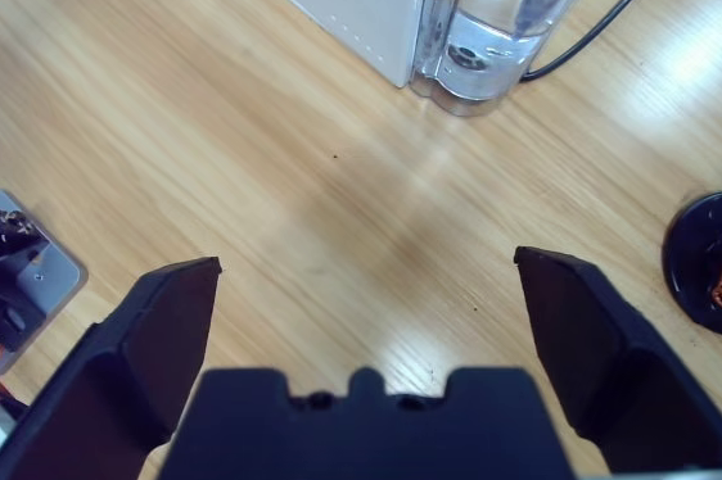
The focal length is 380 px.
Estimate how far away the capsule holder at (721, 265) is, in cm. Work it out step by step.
Actual size ≈ 10.4 cm
Edge pixels: (713, 193), (713, 330)
Size in the image = 330 − 193 = 137 px
Depth = focal length × actual size ÷ size in the image = 380 × 10.4 ÷ 137 = 28.8 cm
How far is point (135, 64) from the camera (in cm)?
30.7
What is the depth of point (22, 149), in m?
0.30
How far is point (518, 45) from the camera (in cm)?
22.1
